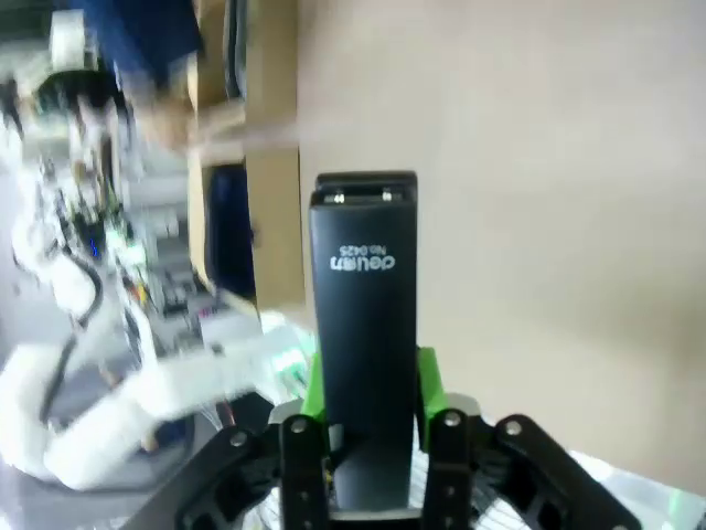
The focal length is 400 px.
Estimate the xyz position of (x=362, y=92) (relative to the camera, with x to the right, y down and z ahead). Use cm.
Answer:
(1.1, -22.2, 45.2)

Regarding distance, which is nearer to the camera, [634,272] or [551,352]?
[634,272]

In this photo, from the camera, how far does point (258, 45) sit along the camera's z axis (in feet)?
1.581

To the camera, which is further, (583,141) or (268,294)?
(268,294)

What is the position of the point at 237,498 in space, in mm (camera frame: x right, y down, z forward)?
(-33, 64, 97)

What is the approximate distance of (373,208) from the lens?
9.7 centimetres

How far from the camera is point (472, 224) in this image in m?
0.380

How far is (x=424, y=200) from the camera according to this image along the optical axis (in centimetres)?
41.8

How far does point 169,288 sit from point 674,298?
2410 millimetres

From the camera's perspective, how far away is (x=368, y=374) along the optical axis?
0.354 feet

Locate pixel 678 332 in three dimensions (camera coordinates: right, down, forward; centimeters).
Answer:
(26.5, 4.9, 24.2)

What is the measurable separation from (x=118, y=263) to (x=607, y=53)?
2363mm

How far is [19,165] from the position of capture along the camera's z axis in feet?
13.459

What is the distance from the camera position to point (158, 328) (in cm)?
224.2

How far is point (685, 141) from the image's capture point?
21.3 centimetres

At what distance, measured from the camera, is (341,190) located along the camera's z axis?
103mm

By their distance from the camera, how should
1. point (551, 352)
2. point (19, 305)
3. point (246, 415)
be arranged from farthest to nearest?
point (19, 305), point (246, 415), point (551, 352)

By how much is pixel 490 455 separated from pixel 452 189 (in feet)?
1.076

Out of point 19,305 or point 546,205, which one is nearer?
point 546,205

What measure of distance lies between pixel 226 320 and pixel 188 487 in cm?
253.5

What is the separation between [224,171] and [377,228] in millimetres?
559

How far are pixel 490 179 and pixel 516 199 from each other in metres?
0.033

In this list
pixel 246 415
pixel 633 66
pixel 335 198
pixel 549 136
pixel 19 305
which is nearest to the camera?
pixel 335 198
